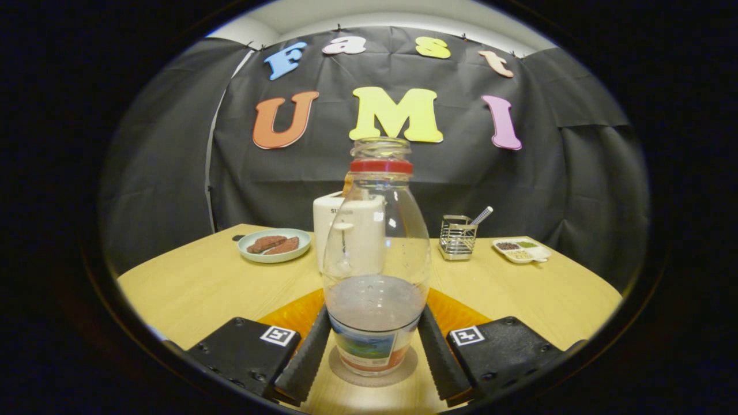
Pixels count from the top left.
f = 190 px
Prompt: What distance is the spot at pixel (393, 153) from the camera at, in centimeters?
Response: About 8.6 centimeters.

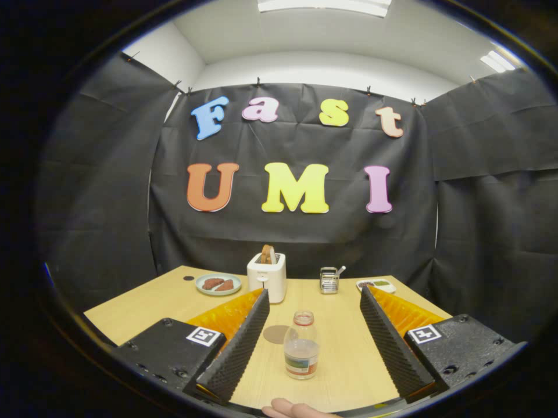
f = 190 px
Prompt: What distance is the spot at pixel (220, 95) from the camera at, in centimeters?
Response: About 108.7 centimeters.

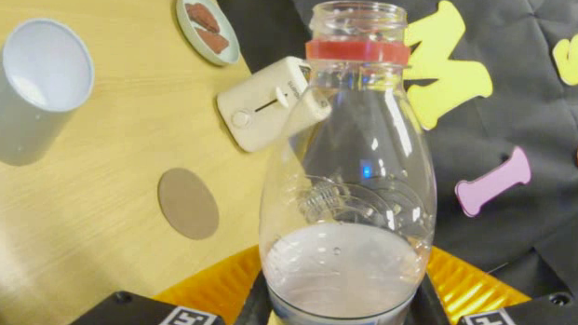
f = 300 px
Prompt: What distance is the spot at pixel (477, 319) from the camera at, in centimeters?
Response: About 6.5 centimeters.

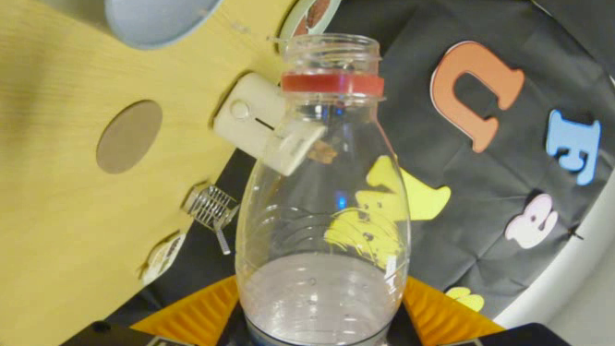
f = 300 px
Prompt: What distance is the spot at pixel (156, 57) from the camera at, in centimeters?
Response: About 24.4 centimeters.

